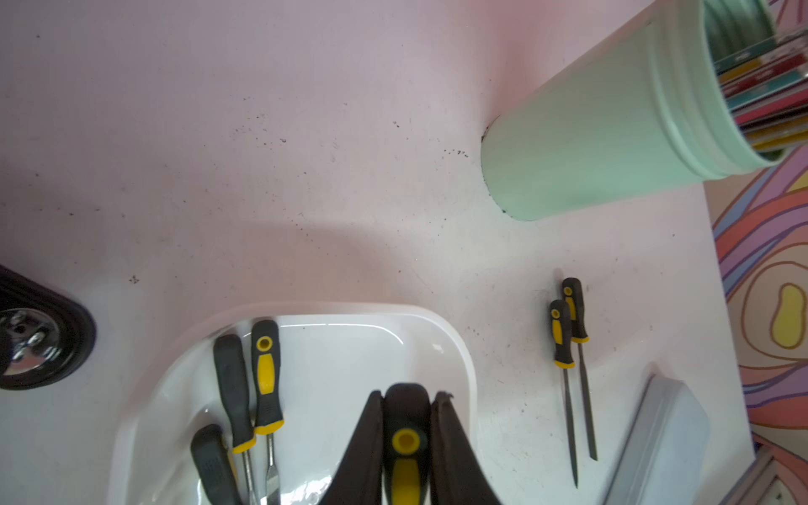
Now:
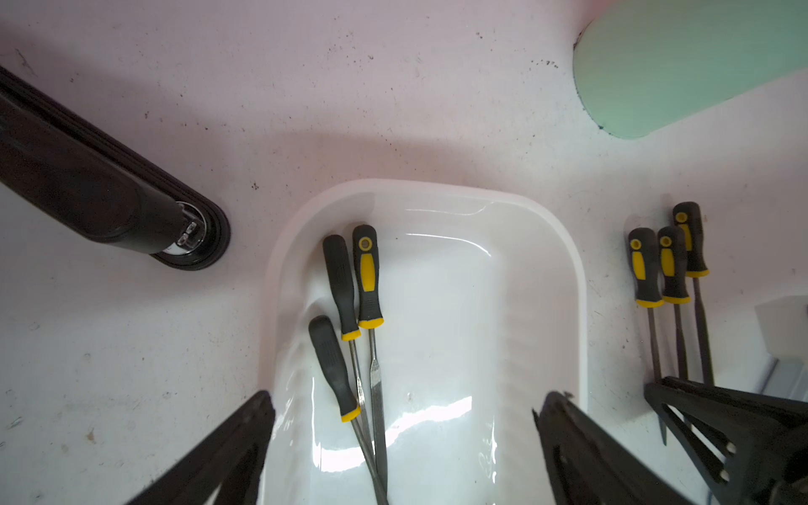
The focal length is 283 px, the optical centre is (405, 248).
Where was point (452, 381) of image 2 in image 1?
hidden
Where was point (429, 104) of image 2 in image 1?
[344, 189]
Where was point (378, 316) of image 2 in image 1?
[277, 418]
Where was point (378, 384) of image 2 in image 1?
[275, 490]
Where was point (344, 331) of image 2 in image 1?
[235, 441]
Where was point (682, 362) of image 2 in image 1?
[570, 418]
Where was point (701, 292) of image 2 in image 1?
[583, 356]
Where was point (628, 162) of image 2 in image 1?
[527, 241]
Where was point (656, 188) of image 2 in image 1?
[549, 264]
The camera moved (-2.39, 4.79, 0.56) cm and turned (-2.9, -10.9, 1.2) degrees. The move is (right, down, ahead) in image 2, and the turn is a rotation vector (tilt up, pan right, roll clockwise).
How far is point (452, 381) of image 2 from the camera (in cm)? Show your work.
In image 1: hidden, so can't triangulate
Depth ~ 20.3 cm
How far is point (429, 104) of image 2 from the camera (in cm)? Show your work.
In image 1: (344, 189)
Lens distortion: small, but non-square pixels can throw off triangulation
Depth ~ 21.1 cm
